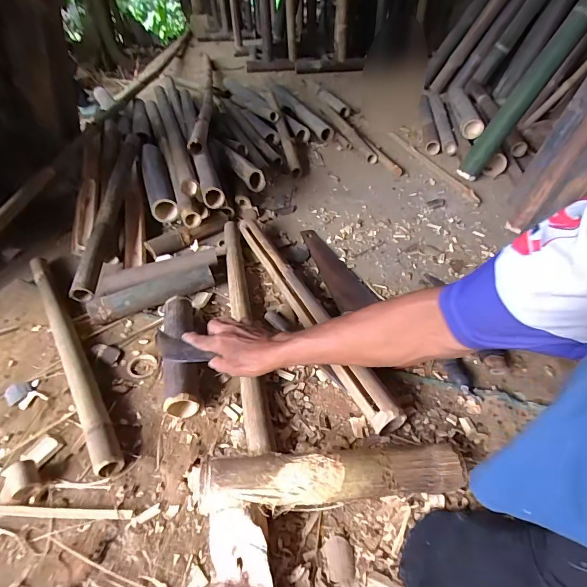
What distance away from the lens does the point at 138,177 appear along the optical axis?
43.53 inches

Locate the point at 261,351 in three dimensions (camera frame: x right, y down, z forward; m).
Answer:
(-0.046, 0.083, 0.520)

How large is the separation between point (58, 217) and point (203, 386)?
800 millimetres

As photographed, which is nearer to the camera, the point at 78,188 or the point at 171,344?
the point at 171,344

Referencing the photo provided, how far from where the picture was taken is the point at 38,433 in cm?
59.5

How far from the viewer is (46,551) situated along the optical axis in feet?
1.55

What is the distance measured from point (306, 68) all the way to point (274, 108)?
3.820ft

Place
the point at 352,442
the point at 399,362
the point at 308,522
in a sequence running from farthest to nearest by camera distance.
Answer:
1. the point at 352,442
2. the point at 308,522
3. the point at 399,362

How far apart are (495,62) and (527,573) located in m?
1.98

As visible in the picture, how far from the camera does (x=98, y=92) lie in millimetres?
1799

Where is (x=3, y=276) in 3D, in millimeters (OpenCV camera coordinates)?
(-730, -43, 917)

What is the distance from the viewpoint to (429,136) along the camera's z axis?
1.38 m

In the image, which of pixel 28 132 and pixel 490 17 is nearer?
pixel 28 132

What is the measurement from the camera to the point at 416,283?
0.85m

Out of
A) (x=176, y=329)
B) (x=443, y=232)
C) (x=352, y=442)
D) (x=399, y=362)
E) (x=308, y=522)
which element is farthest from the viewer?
(x=443, y=232)

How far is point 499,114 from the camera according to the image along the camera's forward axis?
43.83 inches

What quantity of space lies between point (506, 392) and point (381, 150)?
3.342 ft

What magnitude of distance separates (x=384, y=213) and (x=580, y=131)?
477 mm

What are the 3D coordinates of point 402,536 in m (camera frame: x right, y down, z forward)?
(0.143, 0.319, 0.477)

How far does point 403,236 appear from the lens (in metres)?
0.98

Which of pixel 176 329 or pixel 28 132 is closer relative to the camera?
pixel 176 329

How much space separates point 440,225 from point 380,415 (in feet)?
2.13

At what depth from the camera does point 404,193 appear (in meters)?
1.15
